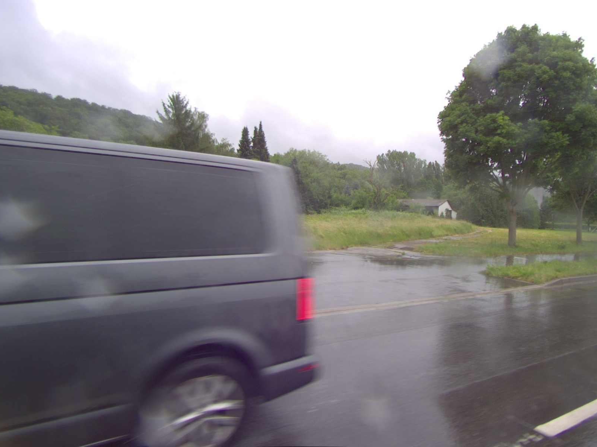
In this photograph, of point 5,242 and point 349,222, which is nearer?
point 5,242

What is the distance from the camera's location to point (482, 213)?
77452mm

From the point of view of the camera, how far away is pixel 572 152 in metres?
17.6

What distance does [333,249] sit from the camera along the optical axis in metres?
2.71

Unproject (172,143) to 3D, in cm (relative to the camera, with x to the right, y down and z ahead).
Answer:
(-1875, -1148, 5496)

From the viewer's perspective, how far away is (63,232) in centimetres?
191

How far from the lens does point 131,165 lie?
5962 cm

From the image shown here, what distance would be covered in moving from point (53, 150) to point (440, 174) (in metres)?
52.7

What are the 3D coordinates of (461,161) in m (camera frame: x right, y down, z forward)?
(8.76, -3.22, 19.62)

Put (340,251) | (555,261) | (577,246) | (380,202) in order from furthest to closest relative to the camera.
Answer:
(380,202), (577,246), (555,261), (340,251)

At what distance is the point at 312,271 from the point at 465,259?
15.4 meters

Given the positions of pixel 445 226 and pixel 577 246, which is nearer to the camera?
pixel 577 246

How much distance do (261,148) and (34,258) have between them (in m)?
67.4

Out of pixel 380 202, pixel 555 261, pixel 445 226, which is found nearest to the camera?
pixel 555 261

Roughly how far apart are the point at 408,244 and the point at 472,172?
650cm

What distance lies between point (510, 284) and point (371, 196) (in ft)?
224

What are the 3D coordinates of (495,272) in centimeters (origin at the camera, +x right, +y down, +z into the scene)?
(590, 142, 1087)

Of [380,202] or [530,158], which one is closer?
[530,158]

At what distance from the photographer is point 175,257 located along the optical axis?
2.13 meters

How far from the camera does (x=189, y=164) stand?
54.9 m

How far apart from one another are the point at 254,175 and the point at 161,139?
1493 cm

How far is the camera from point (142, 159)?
58863 mm

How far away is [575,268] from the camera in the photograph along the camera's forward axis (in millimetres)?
11658
